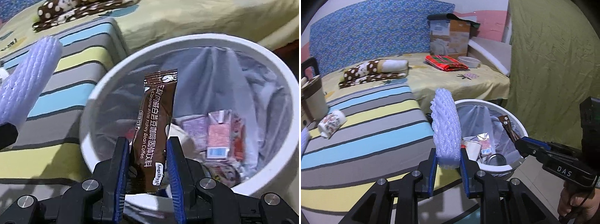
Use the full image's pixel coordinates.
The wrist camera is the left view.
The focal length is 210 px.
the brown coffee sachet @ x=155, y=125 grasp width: 20mm
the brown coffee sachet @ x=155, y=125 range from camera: 134mm
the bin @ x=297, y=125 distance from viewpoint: 151mm
